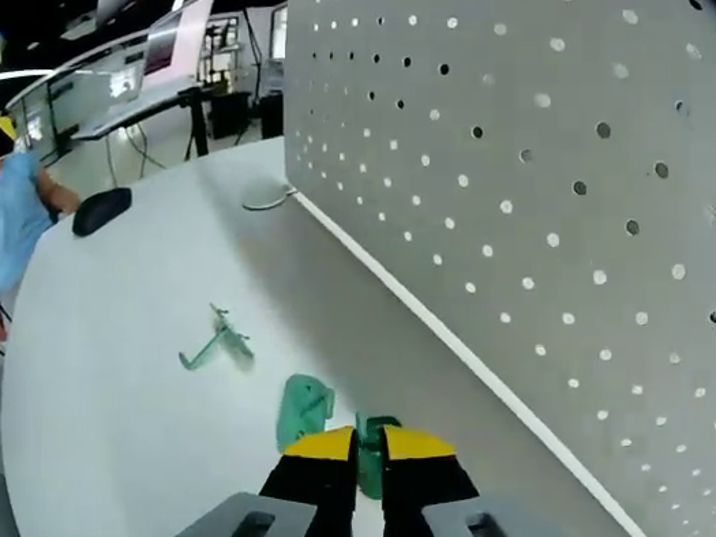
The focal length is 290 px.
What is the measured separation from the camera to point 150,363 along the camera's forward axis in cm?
14.7

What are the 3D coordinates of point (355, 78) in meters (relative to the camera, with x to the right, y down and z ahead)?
(-0.003, -0.125, 0.160)

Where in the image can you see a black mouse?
(102, 209)

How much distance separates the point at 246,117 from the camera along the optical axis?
3.14 metres

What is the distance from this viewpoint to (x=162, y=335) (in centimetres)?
16.3

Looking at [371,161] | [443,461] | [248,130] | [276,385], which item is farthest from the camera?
[248,130]

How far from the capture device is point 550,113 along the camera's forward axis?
0.265ft

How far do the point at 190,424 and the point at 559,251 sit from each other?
0.665 ft

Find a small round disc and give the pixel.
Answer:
(266, 198)

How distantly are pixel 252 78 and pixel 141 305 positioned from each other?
177.40 inches

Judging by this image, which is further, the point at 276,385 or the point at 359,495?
the point at 276,385

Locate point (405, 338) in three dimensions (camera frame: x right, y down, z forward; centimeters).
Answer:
(3.1, 4.5, 18.1)

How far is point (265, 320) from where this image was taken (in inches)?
7.21

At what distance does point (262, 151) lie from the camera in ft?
1.36

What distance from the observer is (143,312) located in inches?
6.91

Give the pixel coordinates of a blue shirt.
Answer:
[3, 228]

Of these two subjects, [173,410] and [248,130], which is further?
[248,130]

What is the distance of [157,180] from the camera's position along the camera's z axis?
0.35 metres

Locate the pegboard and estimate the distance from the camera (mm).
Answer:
[581,161], 78 mm

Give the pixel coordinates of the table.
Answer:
(119, 405)

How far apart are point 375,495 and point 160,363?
0.497 ft

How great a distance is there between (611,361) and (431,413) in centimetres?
10.1
